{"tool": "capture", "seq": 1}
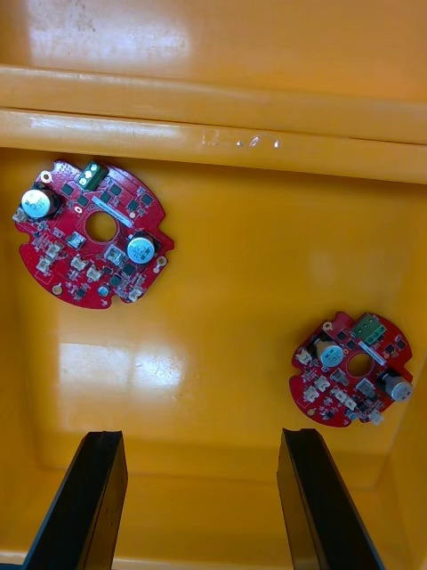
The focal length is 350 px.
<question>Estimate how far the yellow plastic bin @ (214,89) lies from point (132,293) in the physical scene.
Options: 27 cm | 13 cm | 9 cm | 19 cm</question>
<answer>13 cm</answer>
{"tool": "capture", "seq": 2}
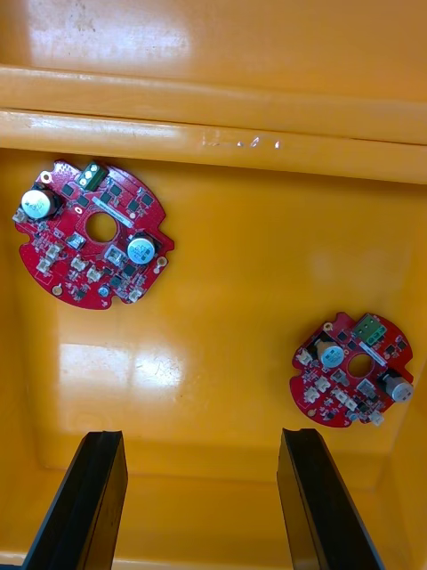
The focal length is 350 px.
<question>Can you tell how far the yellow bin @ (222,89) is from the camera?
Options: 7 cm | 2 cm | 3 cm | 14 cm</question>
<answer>14 cm</answer>
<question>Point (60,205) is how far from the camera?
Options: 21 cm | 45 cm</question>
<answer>21 cm</answer>
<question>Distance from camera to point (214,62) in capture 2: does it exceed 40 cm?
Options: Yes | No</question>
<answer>No</answer>
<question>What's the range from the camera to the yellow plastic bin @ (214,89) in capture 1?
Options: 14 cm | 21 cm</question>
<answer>14 cm</answer>
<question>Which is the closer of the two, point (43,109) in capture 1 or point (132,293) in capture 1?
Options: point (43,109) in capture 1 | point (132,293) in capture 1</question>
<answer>point (43,109) in capture 1</answer>
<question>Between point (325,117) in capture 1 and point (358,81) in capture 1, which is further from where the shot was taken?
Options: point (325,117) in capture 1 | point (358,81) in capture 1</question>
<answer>point (358,81) in capture 1</answer>
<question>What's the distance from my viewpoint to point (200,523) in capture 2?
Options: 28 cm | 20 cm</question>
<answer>28 cm</answer>
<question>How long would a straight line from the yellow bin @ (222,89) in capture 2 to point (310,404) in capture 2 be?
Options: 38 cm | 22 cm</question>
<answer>22 cm</answer>
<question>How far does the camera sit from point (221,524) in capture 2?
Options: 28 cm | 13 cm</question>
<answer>28 cm</answer>
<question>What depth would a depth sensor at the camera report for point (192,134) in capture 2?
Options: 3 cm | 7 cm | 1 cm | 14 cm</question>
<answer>14 cm</answer>
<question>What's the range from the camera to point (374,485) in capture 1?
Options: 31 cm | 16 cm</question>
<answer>31 cm</answer>
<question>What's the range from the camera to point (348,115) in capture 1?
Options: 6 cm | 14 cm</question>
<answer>14 cm</answer>
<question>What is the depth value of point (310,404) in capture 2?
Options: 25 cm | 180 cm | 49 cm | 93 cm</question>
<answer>25 cm</answer>
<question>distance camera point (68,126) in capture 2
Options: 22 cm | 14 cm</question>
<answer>14 cm</answer>
